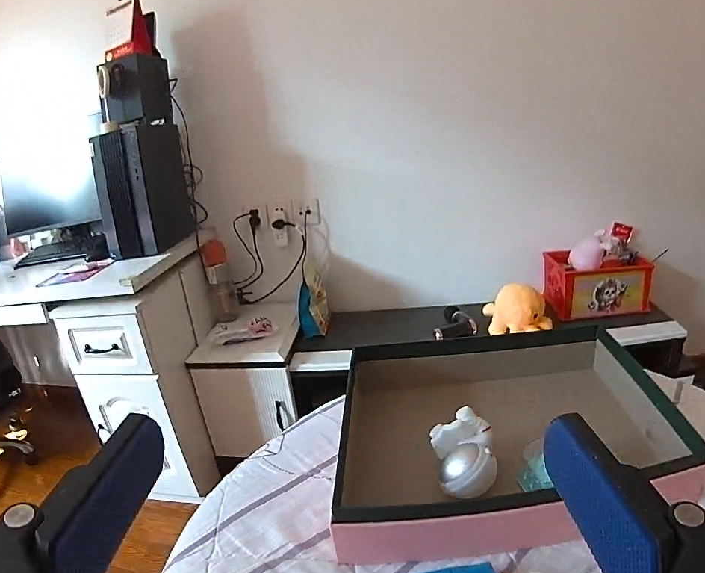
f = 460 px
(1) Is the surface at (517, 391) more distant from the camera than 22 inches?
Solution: No
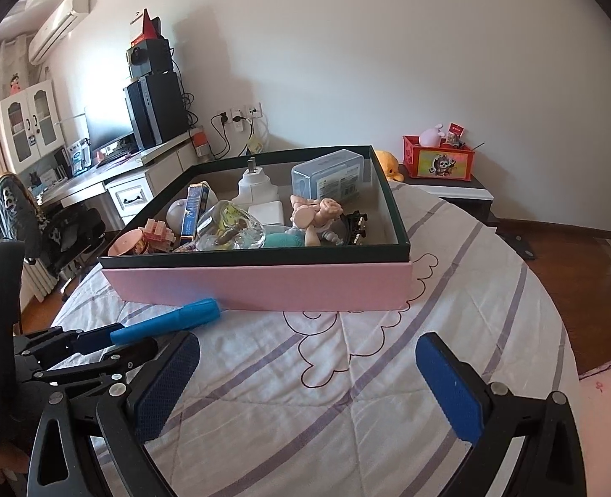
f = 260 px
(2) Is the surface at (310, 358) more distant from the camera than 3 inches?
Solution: Yes
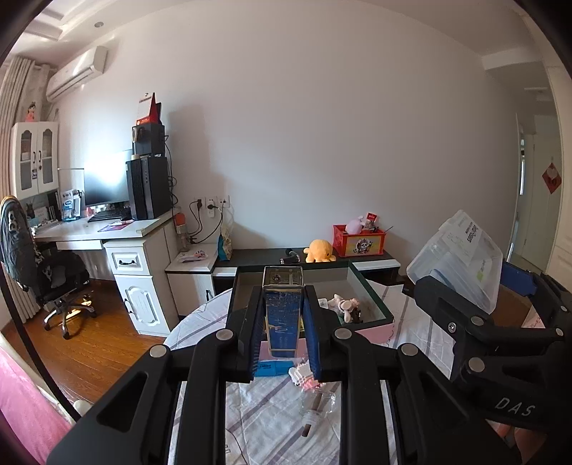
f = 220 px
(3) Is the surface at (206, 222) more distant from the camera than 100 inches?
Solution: No
